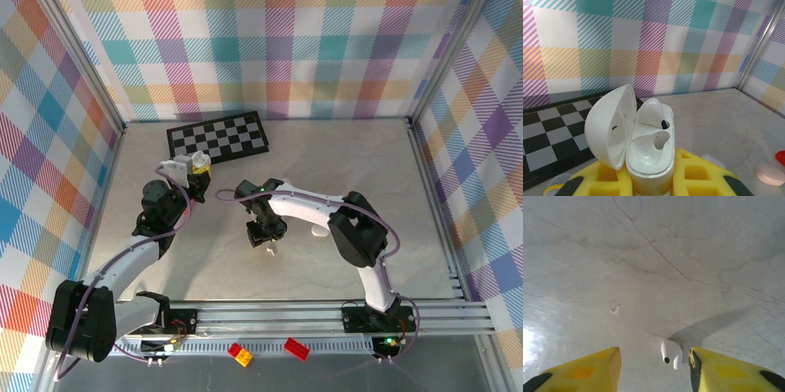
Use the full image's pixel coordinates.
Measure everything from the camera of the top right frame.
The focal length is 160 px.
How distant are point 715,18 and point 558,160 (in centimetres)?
63.4

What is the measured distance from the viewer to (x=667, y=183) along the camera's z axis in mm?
63

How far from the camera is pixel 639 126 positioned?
0.260 ft

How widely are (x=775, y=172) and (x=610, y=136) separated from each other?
0.454m

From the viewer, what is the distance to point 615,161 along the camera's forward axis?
0.063 m

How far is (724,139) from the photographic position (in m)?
0.470

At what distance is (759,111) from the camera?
65.7cm

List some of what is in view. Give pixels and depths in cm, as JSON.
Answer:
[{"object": "charging case", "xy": [650, 159], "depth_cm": 6.5}, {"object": "seated earbud", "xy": [654, 112], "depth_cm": 7.8}]

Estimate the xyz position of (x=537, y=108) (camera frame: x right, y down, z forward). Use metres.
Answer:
(-0.278, 0.023, 0.387)

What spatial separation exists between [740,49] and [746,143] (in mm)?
460

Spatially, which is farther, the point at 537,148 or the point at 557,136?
the point at 557,136

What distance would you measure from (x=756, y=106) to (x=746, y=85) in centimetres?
19.3

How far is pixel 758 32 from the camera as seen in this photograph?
723 millimetres

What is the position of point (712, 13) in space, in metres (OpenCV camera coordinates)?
(0.214, -0.300, 0.560)

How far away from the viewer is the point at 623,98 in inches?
3.09

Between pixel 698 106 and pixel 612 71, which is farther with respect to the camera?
pixel 698 106

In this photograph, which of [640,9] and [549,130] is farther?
[640,9]

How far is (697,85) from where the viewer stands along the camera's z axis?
724 mm
